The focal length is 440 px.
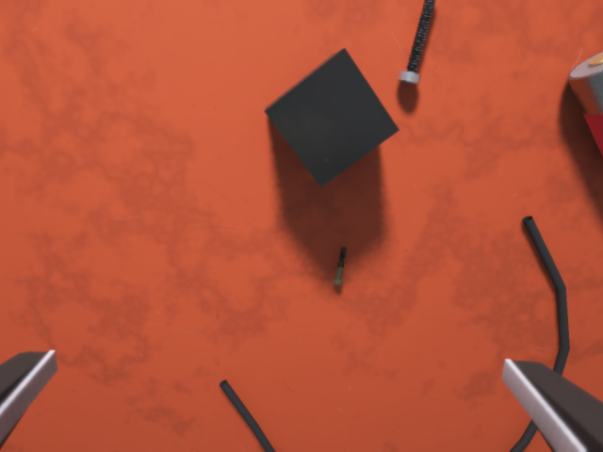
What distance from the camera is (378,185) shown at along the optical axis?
8.38 inches

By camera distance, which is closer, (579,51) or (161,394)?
(579,51)

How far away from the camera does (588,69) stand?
19.1cm

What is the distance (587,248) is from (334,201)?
12.9 cm

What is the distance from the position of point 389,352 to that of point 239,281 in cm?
9.0

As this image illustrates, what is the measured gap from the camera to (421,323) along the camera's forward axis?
0.24 m

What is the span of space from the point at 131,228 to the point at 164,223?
16 millimetres

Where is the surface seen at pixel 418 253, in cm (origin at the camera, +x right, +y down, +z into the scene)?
(5.8, 1.4, 22.5)

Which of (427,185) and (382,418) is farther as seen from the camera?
(382,418)

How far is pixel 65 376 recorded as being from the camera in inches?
9.21

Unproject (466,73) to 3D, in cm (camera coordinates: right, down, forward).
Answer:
(7.3, -6.7, 20.0)

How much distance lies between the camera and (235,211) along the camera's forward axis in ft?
0.70

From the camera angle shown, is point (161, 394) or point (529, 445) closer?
point (161, 394)

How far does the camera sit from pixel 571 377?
0.829 ft

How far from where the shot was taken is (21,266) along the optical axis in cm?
21.4

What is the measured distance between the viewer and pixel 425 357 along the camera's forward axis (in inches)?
9.58

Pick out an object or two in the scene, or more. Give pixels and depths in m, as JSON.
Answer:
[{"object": "bolt", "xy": [340, 266], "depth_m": 0.221}, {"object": "cube", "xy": [332, 118], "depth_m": 0.166}]

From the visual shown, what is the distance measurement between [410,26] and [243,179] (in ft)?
0.32
